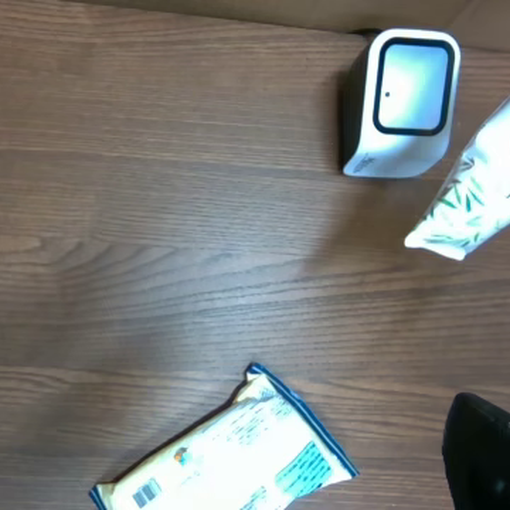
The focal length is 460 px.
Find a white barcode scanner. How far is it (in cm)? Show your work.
Pixel: (401, 78)
Endpoints: (390, 177), (406, 31)
Span in the image = sqrt((406 - 390)^2 + (177 - 31)^2) = 147 px
Real span ≈ 13.6 cm
Depth = focal length * real span / span in the image = 460 * 13.6 / 147 = 42.6 cm
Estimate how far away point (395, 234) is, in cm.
48.4
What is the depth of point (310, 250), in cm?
47.2
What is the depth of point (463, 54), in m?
0.52
